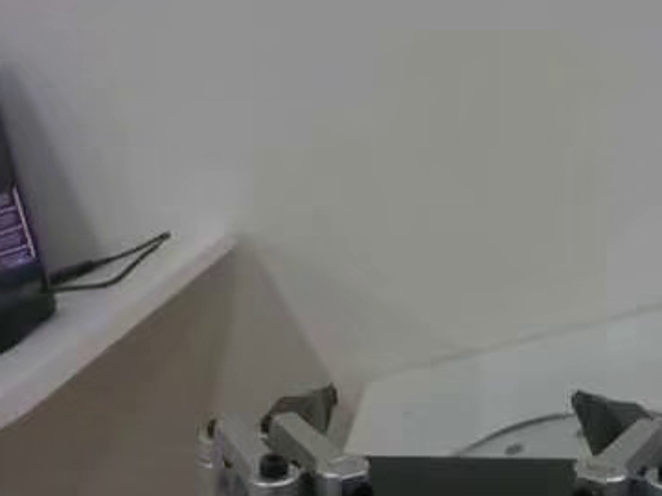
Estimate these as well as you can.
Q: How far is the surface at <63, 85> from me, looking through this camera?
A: roughly 0.664 m
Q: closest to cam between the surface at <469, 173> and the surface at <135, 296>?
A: the surface at <135, 296>
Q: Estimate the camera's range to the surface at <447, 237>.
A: roughly 0.612 m
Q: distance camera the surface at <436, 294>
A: roughly 0.634 m
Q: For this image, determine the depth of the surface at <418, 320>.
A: roughly 0.648 m
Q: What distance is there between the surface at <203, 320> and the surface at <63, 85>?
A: roughly 0.281 m
